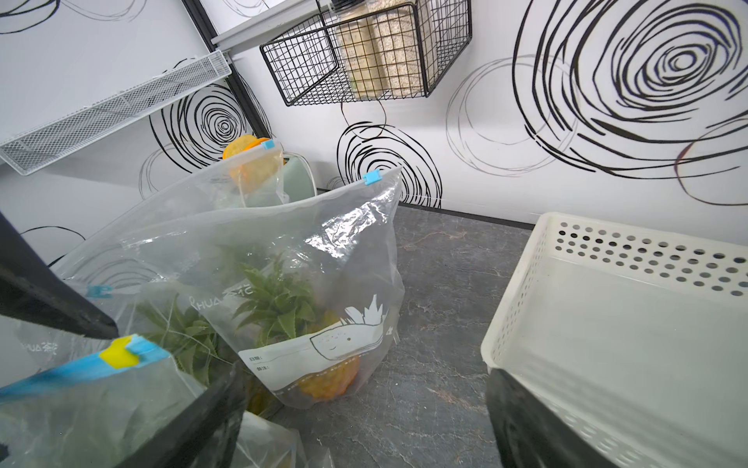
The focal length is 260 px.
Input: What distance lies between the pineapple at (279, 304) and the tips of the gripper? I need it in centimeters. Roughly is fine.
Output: The fingertips are 19 cm from the pineapple at (279, 304).
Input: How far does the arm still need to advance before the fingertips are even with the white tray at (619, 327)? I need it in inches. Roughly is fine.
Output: Approximately 7 in.
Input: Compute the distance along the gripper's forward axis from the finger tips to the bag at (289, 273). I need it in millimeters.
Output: Close to 145 mm.
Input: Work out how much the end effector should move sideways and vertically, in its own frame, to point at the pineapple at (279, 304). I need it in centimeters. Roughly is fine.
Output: To line the gripper up with the pineapple at (279, 304) in its own frame, it should move 9 cm to the left and 9 cm down.
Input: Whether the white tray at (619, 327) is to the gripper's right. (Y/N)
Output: Y
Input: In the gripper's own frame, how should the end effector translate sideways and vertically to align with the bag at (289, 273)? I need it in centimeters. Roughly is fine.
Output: The alignment correction needed for the bag at (289, 273) in the tool frame is 8 cm to the left and 6 cm down.
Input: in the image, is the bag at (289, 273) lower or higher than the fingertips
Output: In the image, the bag at (289, 273) appears higher than the fingertips.
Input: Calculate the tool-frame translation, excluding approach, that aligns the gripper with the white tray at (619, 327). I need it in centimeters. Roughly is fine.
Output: In the gripper frame, pointing the fingers straight at the white tray at (619, 327) calls for a shift of 32 cm to the right and 16 cm down.
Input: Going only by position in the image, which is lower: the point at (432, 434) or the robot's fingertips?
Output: The point at (432, 434) is lower in the image.
